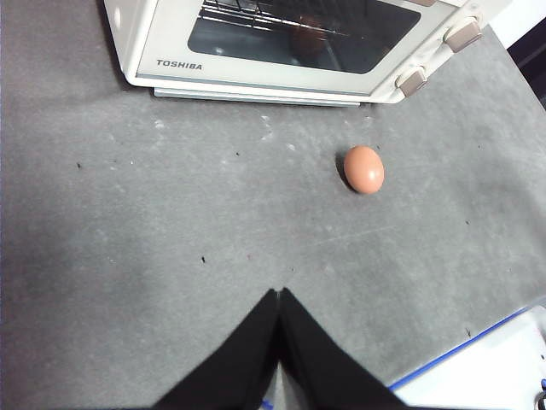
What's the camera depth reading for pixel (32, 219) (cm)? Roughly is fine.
28

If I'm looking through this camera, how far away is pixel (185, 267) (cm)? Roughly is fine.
32

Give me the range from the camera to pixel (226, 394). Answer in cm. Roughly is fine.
7

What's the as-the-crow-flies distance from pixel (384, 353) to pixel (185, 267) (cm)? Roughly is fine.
21

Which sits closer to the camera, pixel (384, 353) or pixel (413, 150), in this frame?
pixel (384, 353)

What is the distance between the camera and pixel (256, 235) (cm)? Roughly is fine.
37

